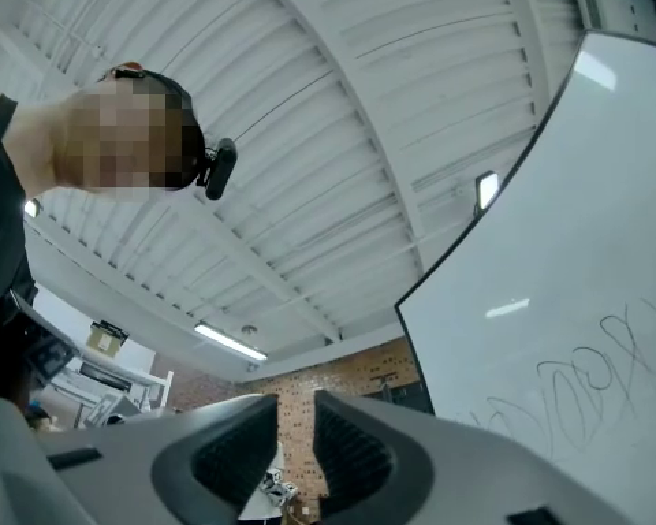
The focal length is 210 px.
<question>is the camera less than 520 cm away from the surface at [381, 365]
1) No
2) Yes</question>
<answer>2</answer>
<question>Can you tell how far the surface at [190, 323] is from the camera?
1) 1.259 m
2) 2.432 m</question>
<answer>2</answer>
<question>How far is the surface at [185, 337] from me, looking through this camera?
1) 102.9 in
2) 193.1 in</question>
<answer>1</answer>
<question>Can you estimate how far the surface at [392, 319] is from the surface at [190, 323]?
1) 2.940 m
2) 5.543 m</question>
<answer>1</answer>
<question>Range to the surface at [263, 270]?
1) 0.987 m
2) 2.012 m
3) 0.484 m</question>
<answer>2</answer>
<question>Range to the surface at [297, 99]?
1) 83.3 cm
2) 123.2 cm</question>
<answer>2</answer>
